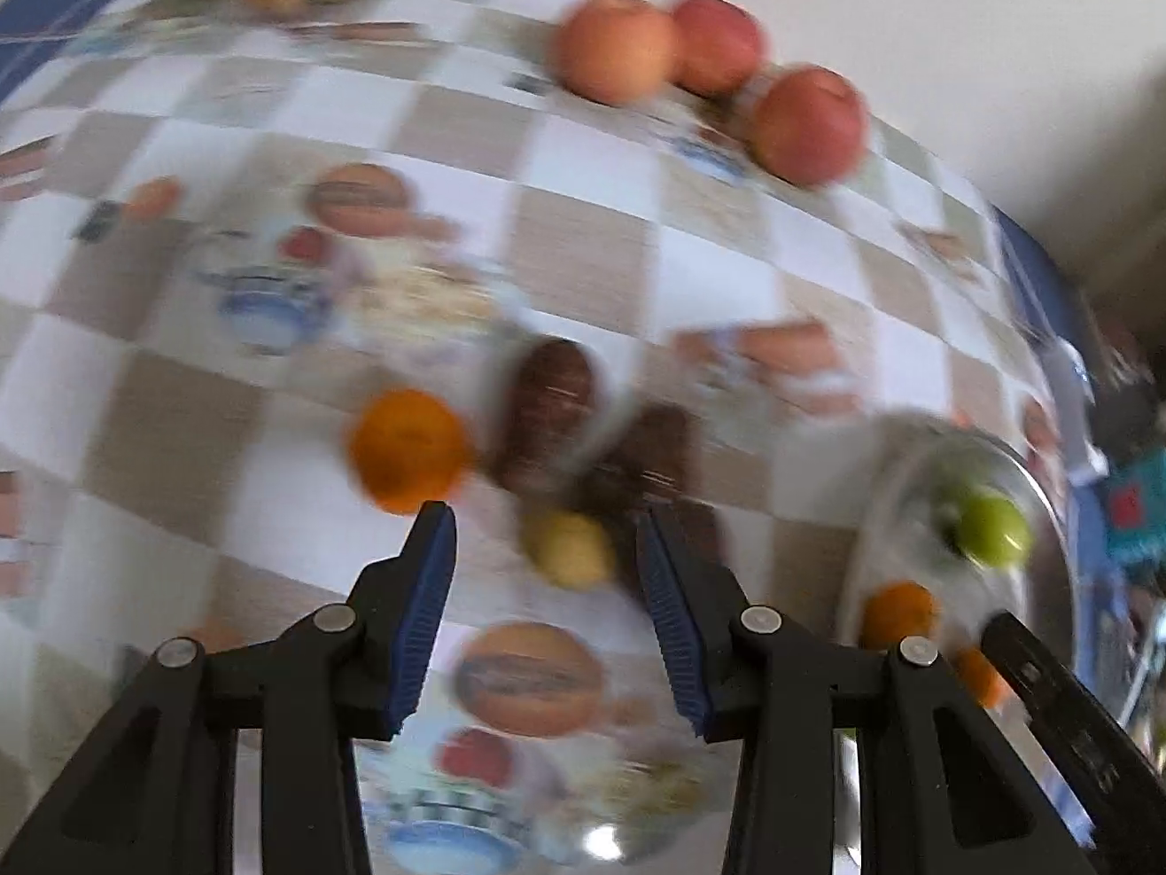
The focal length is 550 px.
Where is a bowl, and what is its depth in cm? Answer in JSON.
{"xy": [895, 475], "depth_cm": 18.6}
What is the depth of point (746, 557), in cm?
19.2
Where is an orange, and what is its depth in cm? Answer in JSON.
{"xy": [408, 449], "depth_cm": 15.1}
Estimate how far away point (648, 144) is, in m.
0.274
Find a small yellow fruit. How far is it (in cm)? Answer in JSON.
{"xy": [571, 550], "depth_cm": 15.9}
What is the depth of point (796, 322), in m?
0.239
